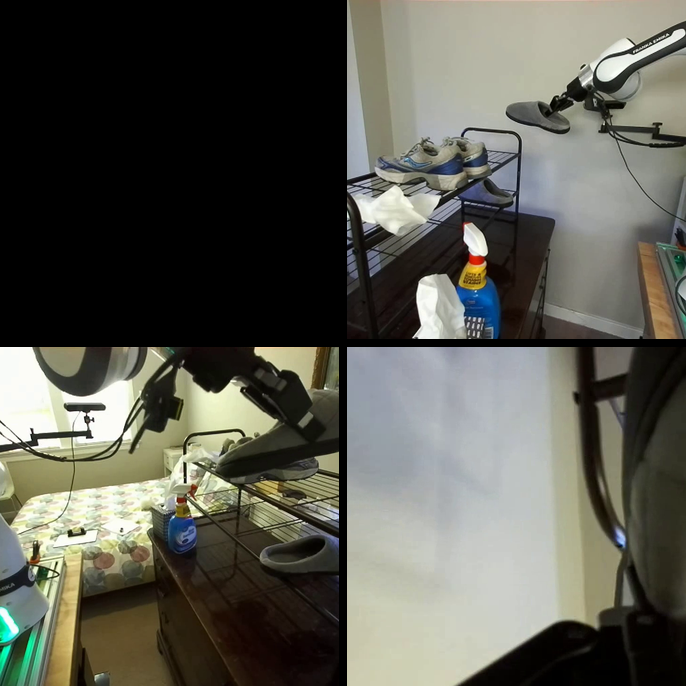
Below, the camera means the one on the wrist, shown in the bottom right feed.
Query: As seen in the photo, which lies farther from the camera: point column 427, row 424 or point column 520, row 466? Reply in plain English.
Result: Looking at point column 427, row 424 and point column 520, row 466, the one further back is point column 520, row 466.
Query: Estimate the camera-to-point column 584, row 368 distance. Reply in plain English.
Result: Point column 584, row 368 lies at roughly 30.4cm from the camera.
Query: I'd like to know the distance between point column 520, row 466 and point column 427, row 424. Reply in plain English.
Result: Between point column 520, row 466 and point column 427, row 424, the distance is 33.7cm.
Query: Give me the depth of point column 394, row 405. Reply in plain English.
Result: The distance between the lens and point column 394, row 405 is 70.3cm.
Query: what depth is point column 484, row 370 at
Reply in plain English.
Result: From the lens, point column 484, row 370 is about 98.5cm away.
